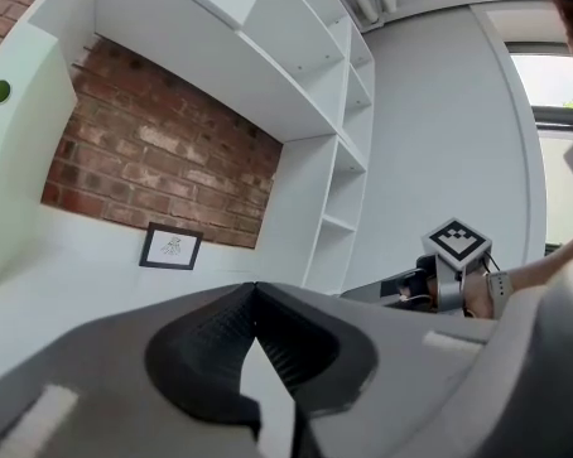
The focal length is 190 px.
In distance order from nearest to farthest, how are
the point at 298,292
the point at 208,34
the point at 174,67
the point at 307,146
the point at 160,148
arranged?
1. the point at 298,292
2. the point at 208,34
3. the point at 174,67
4. the point at 160,148
5. the point at 307,146

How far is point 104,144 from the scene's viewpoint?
1.049 ft

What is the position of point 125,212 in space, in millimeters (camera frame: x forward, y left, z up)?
(411, 435, 28)

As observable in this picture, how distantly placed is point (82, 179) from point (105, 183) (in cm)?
6.1

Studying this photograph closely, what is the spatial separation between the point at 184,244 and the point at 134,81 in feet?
1.596

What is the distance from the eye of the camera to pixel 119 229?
35.2cm

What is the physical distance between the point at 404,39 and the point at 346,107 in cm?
104.7

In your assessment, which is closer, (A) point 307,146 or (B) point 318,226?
(B) point 318,226

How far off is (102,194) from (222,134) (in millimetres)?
423

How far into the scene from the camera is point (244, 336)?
0.342 ft

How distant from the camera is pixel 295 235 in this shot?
587mm

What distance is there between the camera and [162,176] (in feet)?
1.518

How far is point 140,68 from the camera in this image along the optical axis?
1.029ft

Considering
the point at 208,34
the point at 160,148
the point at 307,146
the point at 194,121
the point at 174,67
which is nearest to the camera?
the point at 208,34

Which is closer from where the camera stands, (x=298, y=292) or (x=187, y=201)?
(x=298, y=292)

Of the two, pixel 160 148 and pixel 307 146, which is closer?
pixel 160 148

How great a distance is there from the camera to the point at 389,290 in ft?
0.717

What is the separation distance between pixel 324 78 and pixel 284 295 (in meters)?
0.775

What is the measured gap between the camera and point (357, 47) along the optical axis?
0.690m

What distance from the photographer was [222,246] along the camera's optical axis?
0.592 meters

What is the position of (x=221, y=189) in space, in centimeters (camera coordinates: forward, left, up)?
(62.5, 22.6, 13.3)

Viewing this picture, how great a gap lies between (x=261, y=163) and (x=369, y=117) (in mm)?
554

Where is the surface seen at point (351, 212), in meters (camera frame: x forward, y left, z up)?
(0.772, -0.266, 0.062)
